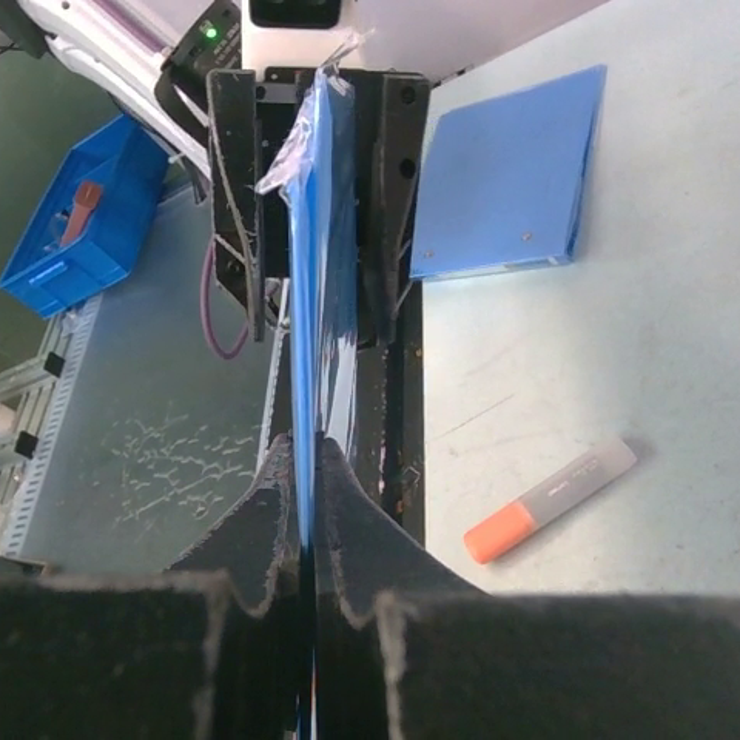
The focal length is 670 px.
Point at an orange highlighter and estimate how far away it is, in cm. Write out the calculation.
Pixel: (589, 474)
Edge pixels: (469, 553), (628, 447)
Size in the image = sqrt((628 - 469)**2 + (553 - 447)**2) = 191 px
True size ~ 11.8 cm
Depth = focal length * true size / size in the image = 670 * 11.8 / 191 = 41.4 cm
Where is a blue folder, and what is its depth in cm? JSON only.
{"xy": [503, 178], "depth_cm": 59.5}
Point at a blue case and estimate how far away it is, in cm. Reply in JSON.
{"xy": [53, 276], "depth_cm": 92.2}
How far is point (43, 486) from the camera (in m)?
0.784
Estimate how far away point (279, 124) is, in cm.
31.4
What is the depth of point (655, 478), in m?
0.398
